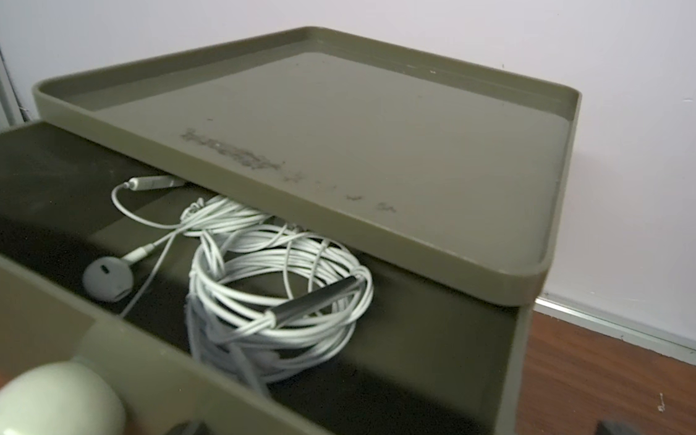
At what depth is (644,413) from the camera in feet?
1.032

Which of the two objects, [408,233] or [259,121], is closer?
[408,233]

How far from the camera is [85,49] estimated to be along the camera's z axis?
20.41 inches

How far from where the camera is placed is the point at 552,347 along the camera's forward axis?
1.196 feet

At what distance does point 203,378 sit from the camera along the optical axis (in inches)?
3.47

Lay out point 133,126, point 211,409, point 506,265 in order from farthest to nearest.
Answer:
point 133,126
point 506,265
point 211,409

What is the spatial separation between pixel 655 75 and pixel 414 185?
0.271 metres

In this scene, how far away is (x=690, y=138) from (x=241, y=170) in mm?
348

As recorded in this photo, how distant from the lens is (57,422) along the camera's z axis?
0.105 m

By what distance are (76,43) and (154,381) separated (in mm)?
550

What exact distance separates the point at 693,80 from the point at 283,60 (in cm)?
29.8

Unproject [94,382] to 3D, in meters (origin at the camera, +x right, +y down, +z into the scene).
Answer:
(-0.064, 0.039, 0.113)

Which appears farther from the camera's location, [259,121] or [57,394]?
[259,121]

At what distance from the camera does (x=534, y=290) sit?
0.365ft

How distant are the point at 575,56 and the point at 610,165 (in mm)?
92

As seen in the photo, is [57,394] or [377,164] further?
[377,164]

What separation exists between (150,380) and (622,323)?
435 mm

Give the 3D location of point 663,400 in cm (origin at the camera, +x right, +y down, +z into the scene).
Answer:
(26.4, 14.3, 32.5)

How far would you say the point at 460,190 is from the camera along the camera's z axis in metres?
0.148

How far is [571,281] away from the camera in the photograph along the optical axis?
0.395 meters

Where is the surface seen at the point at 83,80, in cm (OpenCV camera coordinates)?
(-10.9, -5.4, 18.4)

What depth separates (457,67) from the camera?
26.0 centimetres

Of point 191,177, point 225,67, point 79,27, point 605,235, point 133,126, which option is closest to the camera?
point 191,177
